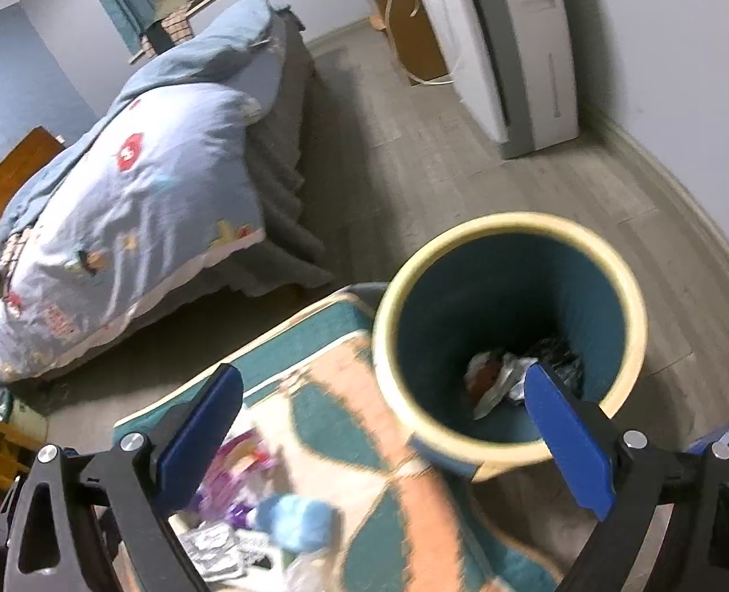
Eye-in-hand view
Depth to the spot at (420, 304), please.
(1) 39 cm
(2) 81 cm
1
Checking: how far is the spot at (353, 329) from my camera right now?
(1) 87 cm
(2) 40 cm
2
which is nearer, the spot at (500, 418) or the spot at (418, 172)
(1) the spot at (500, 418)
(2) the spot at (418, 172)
1
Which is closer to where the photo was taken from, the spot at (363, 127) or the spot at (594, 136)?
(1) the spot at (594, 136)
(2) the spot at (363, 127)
1
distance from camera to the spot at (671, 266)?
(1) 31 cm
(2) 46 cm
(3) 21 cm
2
